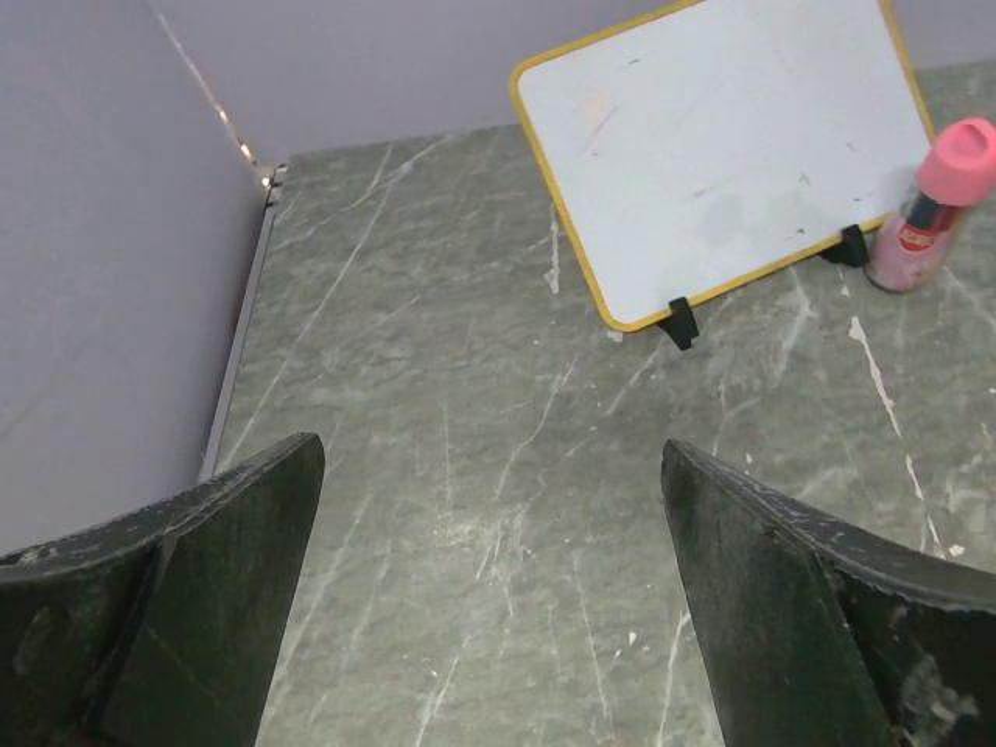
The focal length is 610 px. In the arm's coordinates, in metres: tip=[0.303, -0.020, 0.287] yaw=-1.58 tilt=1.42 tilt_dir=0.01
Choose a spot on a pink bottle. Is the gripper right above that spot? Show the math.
Pink bottle: at (956, 178)
Where the gripper would land: (562, 634)
Offset right in the picture ≈ 0.258 m
Offset up in the picture ≈ 0.234 m
Picture right, in the arm's axes = (cos(yaw), sin(yaw)) = (cos(-1.58), sin(-1.58)) = (-0.009, -1.000)
Picture up, in the arm's axes = (-sin(yaw), cos(yaw)) = (1.000, -0.009)
Move = offset right × picture right + offset up × picture up = 0.258 × (-0.009, -1.000) + 0.234 × (1.000, -0.009) = (0.232, -0.260) m
Target = tip + move = (0.303, -0.020) + (0.232, -0.260) = (0.535, -0.280) m
Length of the move = √(0.232² + (-0.260)²) = 0.348 m
Lined up (within 0.02 m)? 0.348 ≥ 0.02, so no
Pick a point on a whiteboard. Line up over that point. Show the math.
Whiteboard: at (710, 136)
Where the gripper would land: (562, 634)
Offset right in the picture ≈ 0.133 m
Offset up in the picture ≈ 0.331 m
Picture right, in the arm's axes = (cos(yaw), sin(yaw)) = (cos(-1.58), sin(-1.58)) = (-0.009, -1.000)
Picture up, in the arm's axes = (-sin(yaw), cos(yaw)) = (1.000, -0.009)
Move = offset right × picture right + offset up × picture up = 0.133 × (-0.009, -1.000) + 0.331 × (1.000, -0.009) = (0.330, -0.136) m
Target = tip + move = (0.303, -0.020) + (0.330, -0.136) = (0.633, -0.156) m
Length of the move = √(0.330² + (-0.136)²) = 0.357 m
Already lined up (within 0.02 m)? 0.357 ≥ 0.02, so no
